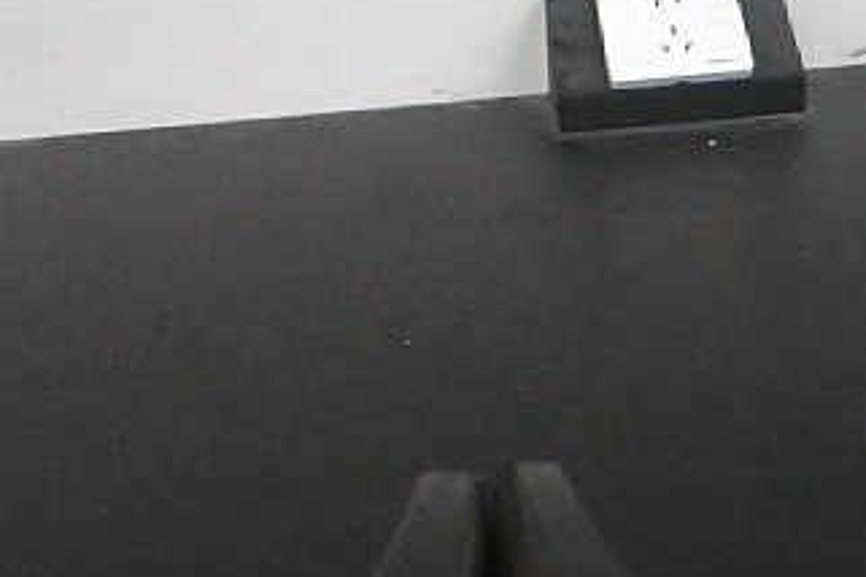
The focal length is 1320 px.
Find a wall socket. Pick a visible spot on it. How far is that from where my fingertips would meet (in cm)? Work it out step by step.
Where the fingertips would meet: at (491, 553), depth ≈ 12.0 cm
Wall socket: at (670, 25), depth ≈ 80.4 cm
Forward = object depth - fingertip depth = 80.4 - 12.0 = 68.4 cm
Right of the fingertips ≈ 11.0 cm
Down from the fingertips ≈ -14.9 cm
Distance = √(forward² + right² + down²) = √(68.4² + 11.0² + (-14.9)²) = 70.9 cm
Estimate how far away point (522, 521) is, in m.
0.105
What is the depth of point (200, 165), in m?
0.778
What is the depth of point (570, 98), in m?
0.780
